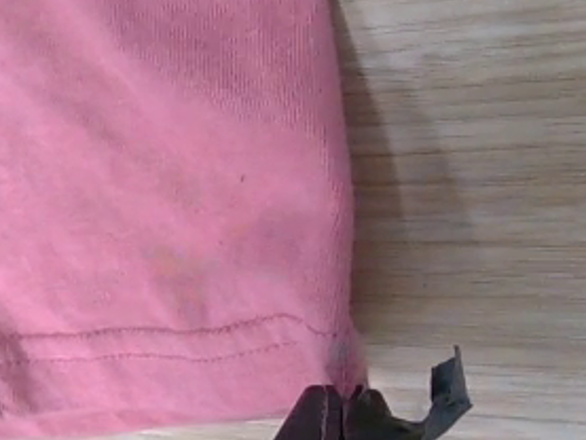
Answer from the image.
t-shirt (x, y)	20,79
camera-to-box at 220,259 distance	not in frame
